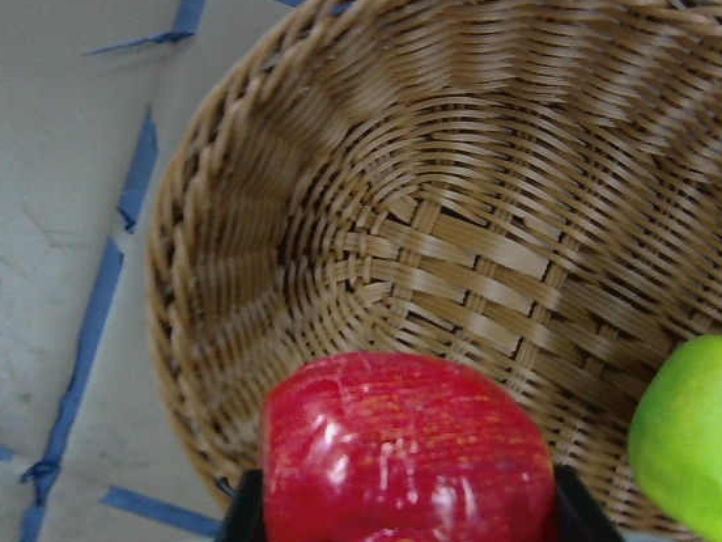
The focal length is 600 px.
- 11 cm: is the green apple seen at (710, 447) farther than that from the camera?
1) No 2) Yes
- 2)
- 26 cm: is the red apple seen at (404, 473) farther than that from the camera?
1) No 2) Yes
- 1)
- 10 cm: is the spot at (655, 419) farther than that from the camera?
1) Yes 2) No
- 1)
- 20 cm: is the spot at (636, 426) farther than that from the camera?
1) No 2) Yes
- 2)
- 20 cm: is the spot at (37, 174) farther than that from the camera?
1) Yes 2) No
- 1)
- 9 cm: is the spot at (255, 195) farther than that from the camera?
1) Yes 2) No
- 1)
